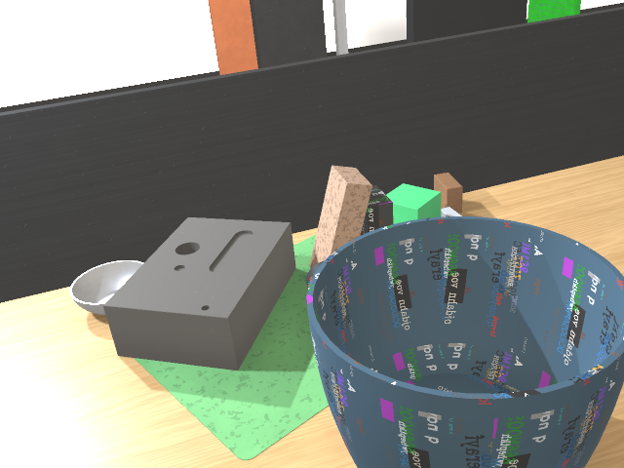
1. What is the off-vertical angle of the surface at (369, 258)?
3°
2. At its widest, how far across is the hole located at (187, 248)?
3.1 cm
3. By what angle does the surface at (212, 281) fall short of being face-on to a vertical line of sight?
0°
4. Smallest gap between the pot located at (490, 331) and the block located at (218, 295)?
13.0 cm
